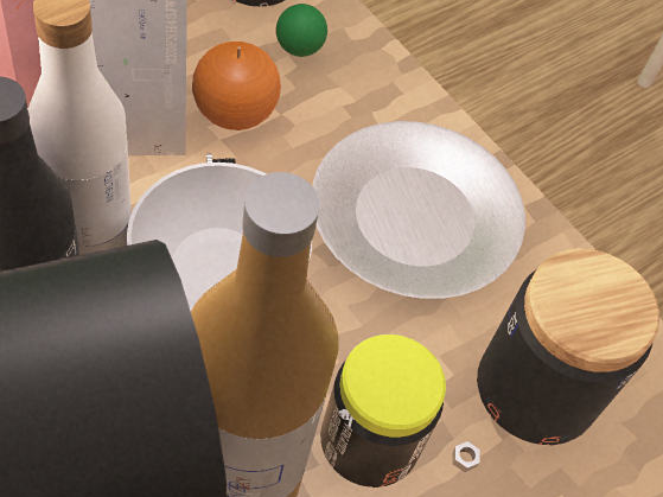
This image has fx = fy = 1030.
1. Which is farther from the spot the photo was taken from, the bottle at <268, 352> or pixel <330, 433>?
pixel <330, 433>
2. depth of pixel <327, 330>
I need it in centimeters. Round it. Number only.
49
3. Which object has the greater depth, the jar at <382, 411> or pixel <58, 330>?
jar at <382, 411>
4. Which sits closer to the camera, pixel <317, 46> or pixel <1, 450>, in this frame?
pixel <1, 450>
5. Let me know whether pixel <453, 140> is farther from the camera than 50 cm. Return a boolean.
true
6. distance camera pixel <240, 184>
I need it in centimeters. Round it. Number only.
74
